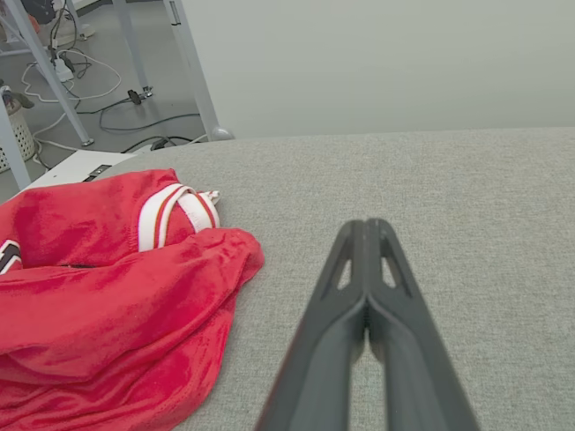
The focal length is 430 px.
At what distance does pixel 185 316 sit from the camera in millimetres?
264

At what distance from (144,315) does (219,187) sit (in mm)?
183

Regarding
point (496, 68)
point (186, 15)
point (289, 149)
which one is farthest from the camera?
point (186, 15)

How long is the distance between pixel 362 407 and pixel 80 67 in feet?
7.15

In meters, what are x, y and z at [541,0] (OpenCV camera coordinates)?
(0.326, -0.279, 0.504)

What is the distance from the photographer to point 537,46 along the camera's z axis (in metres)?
0.54

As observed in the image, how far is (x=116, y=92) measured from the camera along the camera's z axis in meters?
1.71

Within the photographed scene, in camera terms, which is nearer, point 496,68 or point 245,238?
point 245,238

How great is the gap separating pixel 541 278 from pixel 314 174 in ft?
0.69

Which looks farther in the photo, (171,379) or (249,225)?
(249,225)

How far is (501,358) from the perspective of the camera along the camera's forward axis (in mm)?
222

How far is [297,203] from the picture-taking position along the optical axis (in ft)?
1.19

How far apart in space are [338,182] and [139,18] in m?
2.66

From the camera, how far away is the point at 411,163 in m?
0.38

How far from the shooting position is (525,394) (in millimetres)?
206

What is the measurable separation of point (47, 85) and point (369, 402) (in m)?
2.02

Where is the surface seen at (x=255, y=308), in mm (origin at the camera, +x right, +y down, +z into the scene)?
(-20, 60, 284)

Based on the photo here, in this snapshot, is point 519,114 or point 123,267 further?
point 519,114

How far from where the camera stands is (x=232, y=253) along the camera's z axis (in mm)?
307

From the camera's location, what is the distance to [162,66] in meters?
1.88

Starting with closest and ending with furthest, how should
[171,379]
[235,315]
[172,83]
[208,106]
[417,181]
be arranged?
[171,379] < [235,315] < [417,181] < [208,106] < [172,83]

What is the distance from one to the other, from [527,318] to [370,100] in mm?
490

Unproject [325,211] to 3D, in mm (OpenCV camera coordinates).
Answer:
(32, -4, 346)
